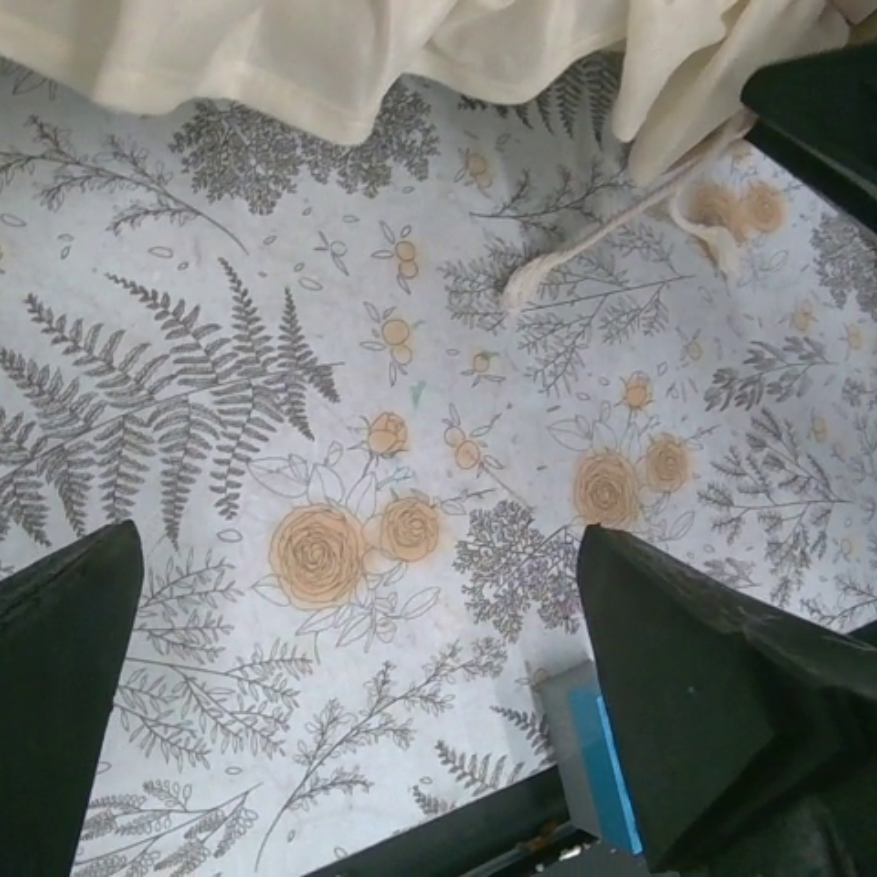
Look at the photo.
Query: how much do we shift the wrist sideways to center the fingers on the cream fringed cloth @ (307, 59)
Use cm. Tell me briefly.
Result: Something like 1.5 cm left.
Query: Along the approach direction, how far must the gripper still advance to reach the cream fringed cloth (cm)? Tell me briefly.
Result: Estimated 13.1 cm.
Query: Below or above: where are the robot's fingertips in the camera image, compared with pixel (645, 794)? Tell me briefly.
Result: In the camera image, the robot's fingertips are above pixel (645, 794).
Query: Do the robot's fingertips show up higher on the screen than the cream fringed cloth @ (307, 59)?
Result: No.
